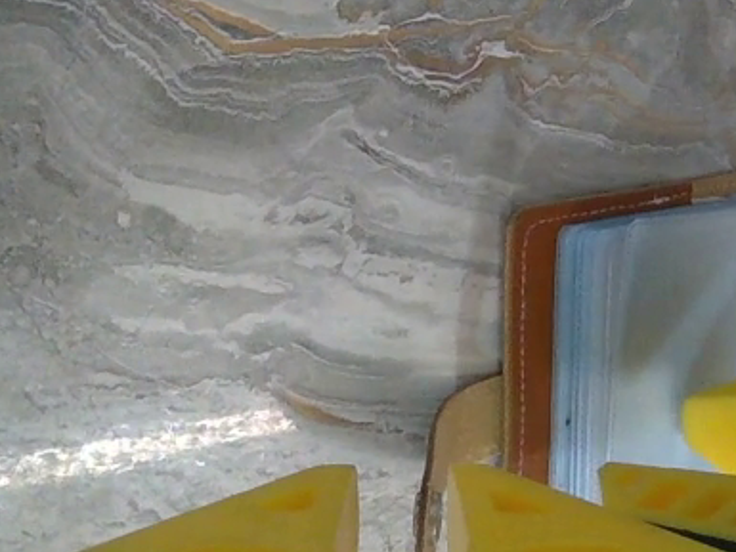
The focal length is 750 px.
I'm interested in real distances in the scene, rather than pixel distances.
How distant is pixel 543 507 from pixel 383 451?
0.327ft

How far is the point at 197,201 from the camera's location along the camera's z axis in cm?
14.0

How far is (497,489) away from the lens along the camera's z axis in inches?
3.23

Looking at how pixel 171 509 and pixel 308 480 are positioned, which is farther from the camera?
pixel 171 509

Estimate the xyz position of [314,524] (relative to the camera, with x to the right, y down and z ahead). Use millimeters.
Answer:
(-5, 24, 75)

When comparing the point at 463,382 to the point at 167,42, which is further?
the point at 463,382

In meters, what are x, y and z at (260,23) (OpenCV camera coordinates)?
(-0.020, -0.046, 0.136)

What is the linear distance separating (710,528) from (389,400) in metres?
0.07

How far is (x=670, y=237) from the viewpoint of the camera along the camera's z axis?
7.17 inches

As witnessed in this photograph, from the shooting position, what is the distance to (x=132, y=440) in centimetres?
14.8

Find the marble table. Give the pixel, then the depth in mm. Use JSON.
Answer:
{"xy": [60, 148], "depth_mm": 127}

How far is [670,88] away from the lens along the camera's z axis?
0.600 feet

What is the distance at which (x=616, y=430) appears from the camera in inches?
7.51

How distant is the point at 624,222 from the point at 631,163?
0.02 meters

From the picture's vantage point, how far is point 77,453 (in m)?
0.14

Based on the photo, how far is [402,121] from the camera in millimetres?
154

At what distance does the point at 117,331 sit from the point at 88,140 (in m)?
0.04

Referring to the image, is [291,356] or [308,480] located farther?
[291,356]
